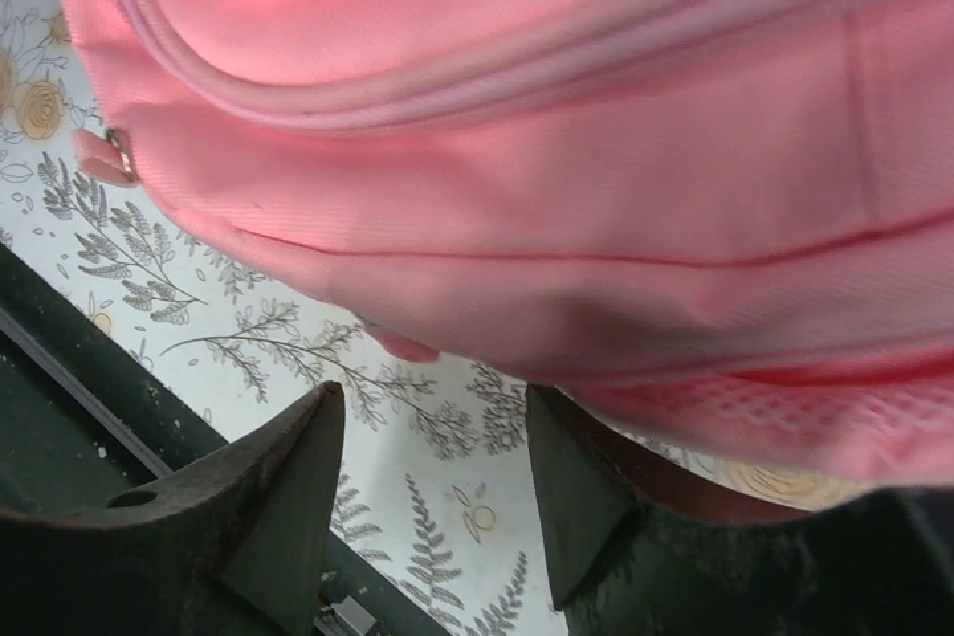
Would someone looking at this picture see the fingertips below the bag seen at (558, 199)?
yes
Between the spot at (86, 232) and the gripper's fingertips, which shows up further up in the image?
the spot at (86, 232)
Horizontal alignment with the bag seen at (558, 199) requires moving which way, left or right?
right
